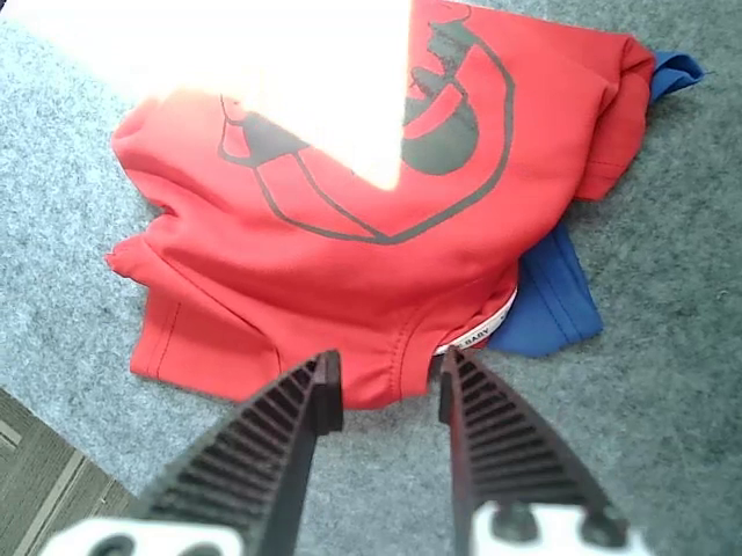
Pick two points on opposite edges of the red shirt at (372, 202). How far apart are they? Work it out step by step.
Physical span ≈ 20.4 cm
Opposite edges: (133, 183), (560, 217)
Apparent span = √((560 - 133)² + (217 - 183)²) = 428 px
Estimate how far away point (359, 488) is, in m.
0.275
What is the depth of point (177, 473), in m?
0.090
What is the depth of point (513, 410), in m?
0.096
